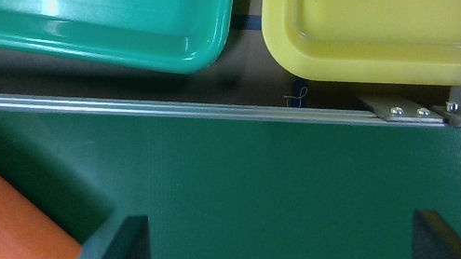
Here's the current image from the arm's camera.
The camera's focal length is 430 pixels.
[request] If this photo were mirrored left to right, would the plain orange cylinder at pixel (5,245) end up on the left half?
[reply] No.
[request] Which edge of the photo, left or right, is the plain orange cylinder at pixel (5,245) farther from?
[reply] Right.
